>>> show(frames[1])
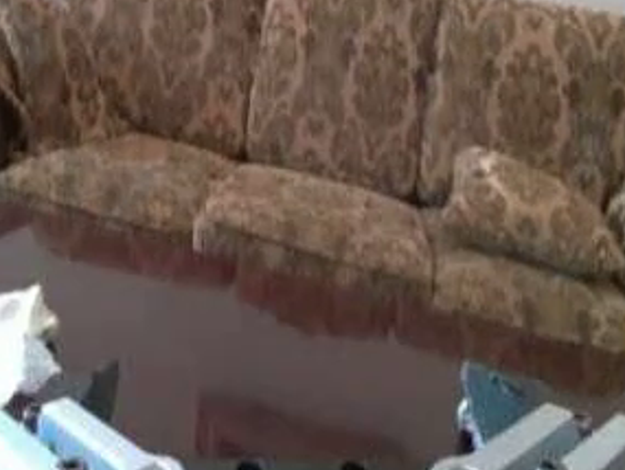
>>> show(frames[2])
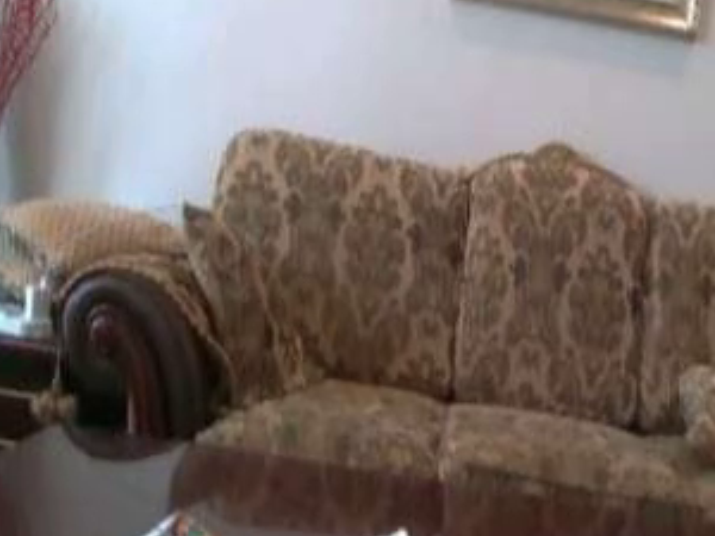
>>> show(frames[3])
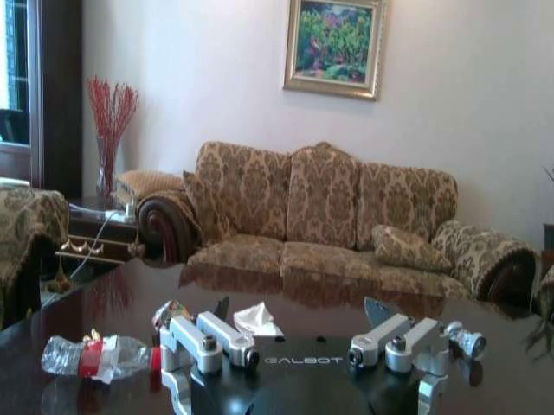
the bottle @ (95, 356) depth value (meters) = 0.5
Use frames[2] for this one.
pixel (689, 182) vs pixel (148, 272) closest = pixel (148, 272)
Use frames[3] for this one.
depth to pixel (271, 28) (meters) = 2.3
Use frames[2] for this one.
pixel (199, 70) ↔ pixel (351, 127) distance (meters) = 0.5
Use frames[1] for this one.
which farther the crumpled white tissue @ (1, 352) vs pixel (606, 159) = pixel (606, 159)
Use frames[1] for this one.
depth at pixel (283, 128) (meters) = 2.2
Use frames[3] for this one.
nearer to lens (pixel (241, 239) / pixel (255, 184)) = pixel (241, 239)
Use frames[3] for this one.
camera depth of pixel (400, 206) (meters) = 2.1
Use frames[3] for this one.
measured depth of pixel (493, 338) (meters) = 0.9
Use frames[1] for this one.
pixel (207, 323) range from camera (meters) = 1.0
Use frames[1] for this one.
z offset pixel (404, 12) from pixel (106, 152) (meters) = 0.3
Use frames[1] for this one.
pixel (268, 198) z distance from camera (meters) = 1.8
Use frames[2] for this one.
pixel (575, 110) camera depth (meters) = 2.4
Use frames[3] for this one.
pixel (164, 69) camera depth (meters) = 2.4
